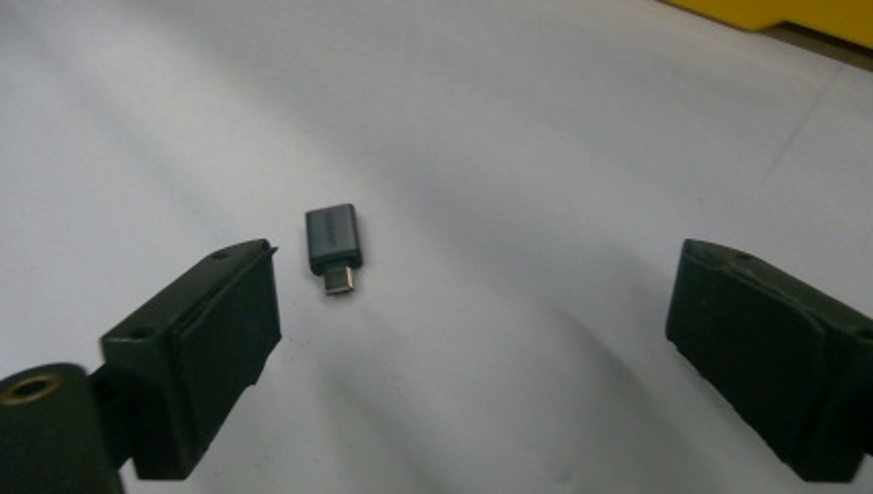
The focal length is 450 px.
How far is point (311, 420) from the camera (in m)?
0.105
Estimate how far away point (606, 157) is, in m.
0.144
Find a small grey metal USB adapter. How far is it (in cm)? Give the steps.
Position in the image: (332, 221)
Edge pixels: (310, 253), (359, 246)
Size in pixels = sqrt((359 - 310)**2 + (253 - 246)**2) = 49 px
Real size ~ 1.4 cm
Distance from the camera = focal length * real size / size in pixels = 450 * 1.4 / 49 = 12.9 cm
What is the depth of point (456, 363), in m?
0.111
